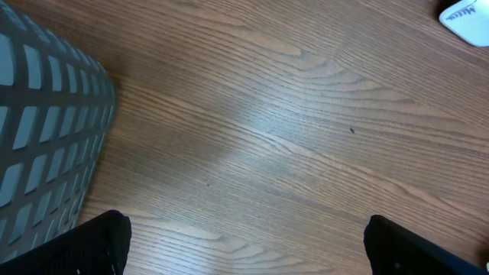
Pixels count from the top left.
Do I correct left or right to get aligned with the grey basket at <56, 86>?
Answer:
Left.
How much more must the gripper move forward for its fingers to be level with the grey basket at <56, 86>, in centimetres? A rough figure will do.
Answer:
9 centimetres more.
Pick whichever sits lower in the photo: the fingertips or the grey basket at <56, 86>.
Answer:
The fingertips are lower in the photo.
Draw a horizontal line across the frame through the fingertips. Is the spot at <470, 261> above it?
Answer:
No.
